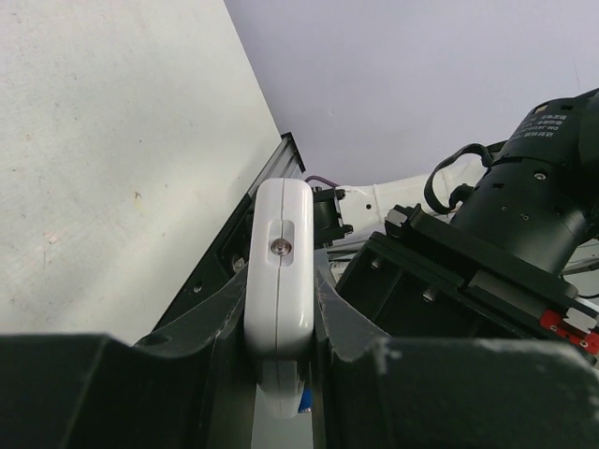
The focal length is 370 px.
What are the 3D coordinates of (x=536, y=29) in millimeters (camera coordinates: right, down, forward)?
(390, -325, 592)

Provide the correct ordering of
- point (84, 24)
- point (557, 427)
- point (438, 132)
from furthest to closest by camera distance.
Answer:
point (438, 132)
point (84, 24)
point (557, 427)

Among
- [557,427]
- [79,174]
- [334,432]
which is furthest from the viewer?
[79,174]

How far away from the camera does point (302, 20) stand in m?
0.644

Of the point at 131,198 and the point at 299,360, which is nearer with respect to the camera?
the point at 299,360

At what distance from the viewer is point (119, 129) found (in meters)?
0.360

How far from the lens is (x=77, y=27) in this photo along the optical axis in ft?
1.099

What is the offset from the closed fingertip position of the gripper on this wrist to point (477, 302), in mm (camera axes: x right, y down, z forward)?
(81, 14, 4)

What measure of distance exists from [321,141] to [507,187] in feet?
2.045

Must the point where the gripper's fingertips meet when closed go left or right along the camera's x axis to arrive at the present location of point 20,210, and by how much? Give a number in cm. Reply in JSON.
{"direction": "left", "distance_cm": 19.3}

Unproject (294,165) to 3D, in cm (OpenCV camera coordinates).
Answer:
(-0.7, -13.5, 78.5)

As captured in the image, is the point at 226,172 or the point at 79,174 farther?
the point at 226,172

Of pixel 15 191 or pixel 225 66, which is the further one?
pixel 225 66

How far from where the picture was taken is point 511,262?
14.9cm

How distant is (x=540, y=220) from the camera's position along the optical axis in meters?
0.165

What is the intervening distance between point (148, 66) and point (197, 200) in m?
0.161

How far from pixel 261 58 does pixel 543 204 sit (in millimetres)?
639

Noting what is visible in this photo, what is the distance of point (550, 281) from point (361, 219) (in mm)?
330

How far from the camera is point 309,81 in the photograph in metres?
0.706

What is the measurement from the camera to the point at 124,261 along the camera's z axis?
0.336 m

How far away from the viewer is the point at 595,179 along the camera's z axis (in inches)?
6.71

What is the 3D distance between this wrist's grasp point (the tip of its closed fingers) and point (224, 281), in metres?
0.342

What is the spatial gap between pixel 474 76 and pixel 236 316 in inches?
28.01

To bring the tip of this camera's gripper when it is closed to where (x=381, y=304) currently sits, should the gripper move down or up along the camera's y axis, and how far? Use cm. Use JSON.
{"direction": "down", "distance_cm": 1.9}

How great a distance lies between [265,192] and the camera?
0.347ft

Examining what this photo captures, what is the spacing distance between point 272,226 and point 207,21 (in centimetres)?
57.4

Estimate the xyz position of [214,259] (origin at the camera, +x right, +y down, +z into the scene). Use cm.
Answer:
(-10.5, 3.9, 46.6)
